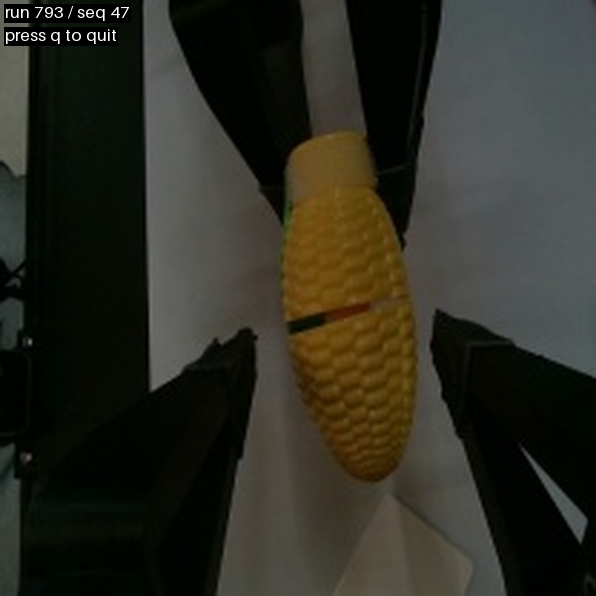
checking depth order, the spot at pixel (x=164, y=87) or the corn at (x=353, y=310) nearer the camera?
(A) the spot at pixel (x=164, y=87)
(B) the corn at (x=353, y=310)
B

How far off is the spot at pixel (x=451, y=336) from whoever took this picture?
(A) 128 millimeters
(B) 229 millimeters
A

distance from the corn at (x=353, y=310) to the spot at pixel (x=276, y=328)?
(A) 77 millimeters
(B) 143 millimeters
B

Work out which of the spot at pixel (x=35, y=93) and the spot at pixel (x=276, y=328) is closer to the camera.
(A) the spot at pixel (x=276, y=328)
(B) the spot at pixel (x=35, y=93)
A

